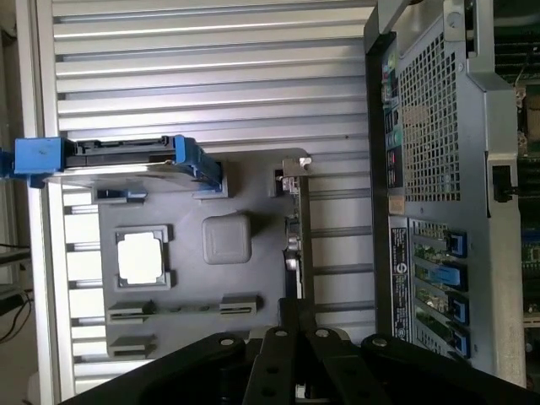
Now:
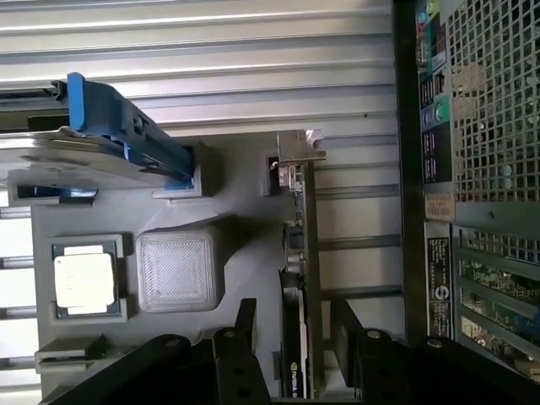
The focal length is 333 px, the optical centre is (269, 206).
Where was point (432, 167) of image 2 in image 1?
[393, 176]
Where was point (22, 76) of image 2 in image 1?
[89, 107]
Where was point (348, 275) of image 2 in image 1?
[334, 256]
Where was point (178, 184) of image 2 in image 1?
[208, 188]
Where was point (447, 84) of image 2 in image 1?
[400, 119]
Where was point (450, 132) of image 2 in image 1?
[401, 153]
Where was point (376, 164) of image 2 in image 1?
[354, 173]
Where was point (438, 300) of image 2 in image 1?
[399, 274]
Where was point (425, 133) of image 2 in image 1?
[388, 152]
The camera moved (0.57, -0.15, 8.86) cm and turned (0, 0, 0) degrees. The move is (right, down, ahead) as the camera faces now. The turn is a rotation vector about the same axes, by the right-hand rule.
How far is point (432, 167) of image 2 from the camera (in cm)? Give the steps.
In image 1: (393, 176)
Lens distortion: small
Corrected for the turn = (393, 176) rotated by (0, 0, 0) degrees = (393, 176)
Shift in x = 393 - 432 = -39 px
Pixels from centre = 393 - 269 = 124 px
Depth = (focal length * move right - pixels from centre * move ahead) / shift = (333 * 0.57 - 124 * 8.86) / (-39) = (189.81 - 1098.64) / (-39) = -908.83 / (-39) = 23.3 cm
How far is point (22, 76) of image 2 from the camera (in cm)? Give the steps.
In image 1: (89, 107)
Lens distortion: small
Corrected for the turn = (89, 107) rotated by (0, 0, 0) degrees = (89, 107)
Shift in x = 89 - 22 = 67 px
Pixels from centre = 89 - 269 = -180 px
Depth = (focal length * move right - pixels from centre * move ahead) / shift = (333 * 0.57 - (-180) * 8.86) / 67 = (189.81 - (-1594.8)) / 67 = 1784.61 / 67 = 26.6 cm
